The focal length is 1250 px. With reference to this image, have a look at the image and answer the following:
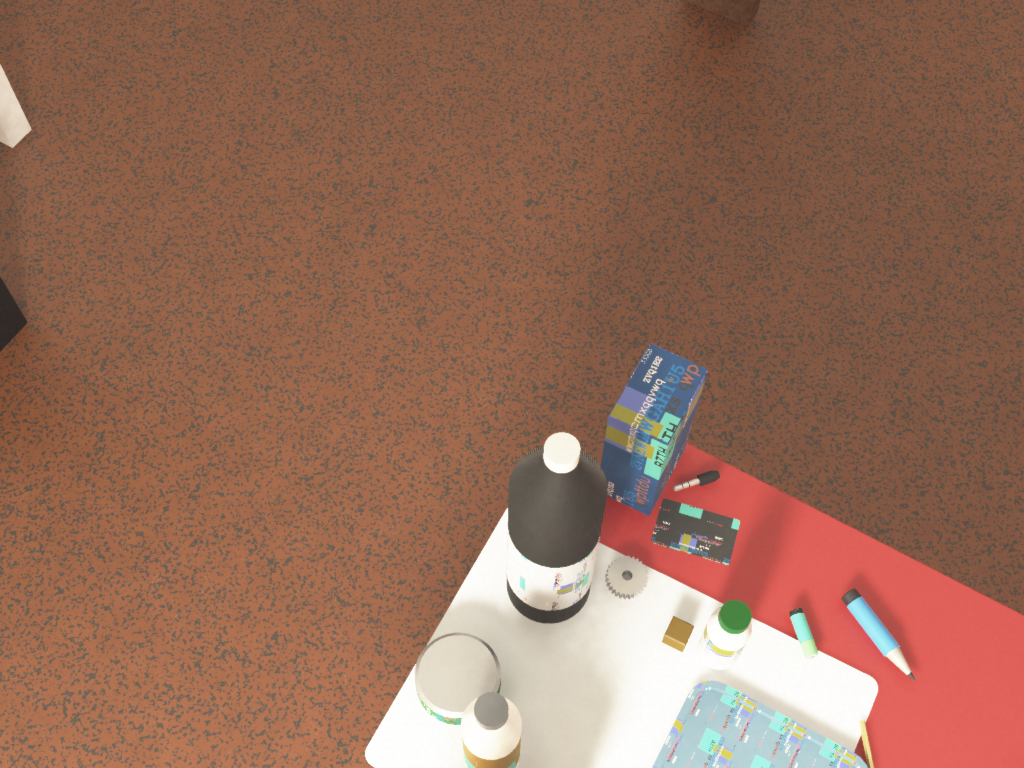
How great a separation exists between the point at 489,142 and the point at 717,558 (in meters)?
1.368

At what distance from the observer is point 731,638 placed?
119.1 centimetres

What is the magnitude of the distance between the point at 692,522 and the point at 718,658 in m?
0.165

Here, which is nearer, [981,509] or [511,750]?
[511,750]

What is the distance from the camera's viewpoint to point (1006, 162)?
247.9 centimetres

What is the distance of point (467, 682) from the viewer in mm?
1216

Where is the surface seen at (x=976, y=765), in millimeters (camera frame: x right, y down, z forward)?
(454, 372, 1219)

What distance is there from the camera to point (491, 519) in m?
2.083

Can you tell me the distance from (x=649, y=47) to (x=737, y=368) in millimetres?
790

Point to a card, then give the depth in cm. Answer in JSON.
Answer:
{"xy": [695, 531], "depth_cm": 133.8}

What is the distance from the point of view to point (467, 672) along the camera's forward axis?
1.221 m

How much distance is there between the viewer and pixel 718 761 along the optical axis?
1213mm

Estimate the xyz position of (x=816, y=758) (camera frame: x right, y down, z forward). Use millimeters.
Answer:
(296, 364, 1215)

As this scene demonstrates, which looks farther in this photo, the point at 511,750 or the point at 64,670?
the point at 64,670

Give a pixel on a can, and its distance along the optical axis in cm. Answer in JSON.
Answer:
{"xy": [455, 675], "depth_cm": 121.9}

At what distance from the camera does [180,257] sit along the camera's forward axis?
92.15 inches

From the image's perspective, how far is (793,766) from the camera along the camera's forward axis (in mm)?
1211

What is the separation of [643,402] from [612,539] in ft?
0.617

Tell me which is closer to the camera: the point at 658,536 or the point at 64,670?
the point at 658,536
